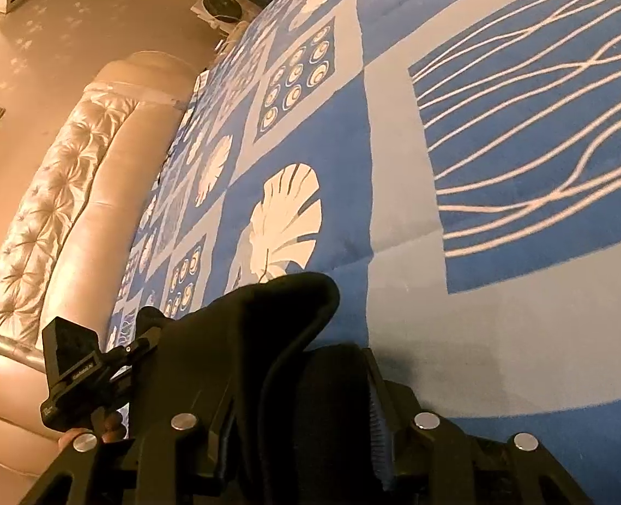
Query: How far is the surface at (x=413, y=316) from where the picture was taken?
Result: 13.0cm.
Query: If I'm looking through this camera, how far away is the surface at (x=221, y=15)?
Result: 198.0cm.
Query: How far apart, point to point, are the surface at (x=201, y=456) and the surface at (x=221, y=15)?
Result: 271.6cm.
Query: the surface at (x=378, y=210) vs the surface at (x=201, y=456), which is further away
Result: The surface at (x=378, y=210).
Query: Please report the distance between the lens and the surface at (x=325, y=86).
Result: 29.2cm.
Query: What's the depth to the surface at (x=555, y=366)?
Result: 7.7cm.
